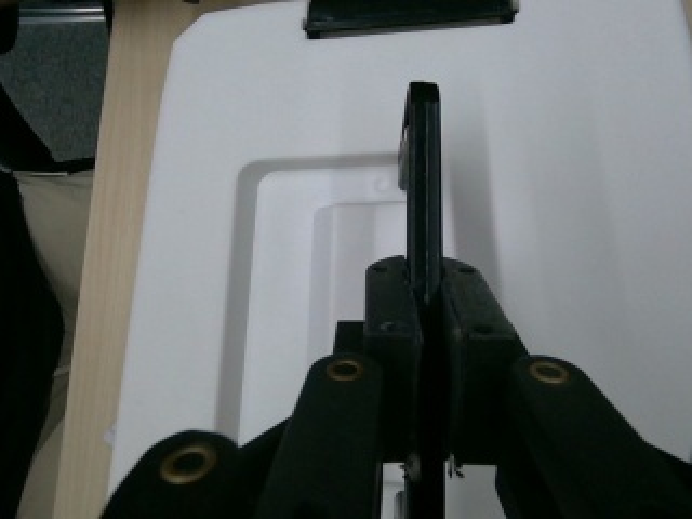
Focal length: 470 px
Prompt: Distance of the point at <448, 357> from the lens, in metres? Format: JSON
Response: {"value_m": 0.079}

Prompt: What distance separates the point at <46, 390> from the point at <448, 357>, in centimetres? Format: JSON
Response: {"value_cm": 45.9}

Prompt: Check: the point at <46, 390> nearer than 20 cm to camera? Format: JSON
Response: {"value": false}

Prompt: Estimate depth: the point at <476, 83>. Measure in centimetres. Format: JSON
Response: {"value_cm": 14.1}

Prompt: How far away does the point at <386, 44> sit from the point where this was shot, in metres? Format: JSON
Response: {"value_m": 0.154}

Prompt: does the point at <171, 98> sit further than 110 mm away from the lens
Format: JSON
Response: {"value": true}

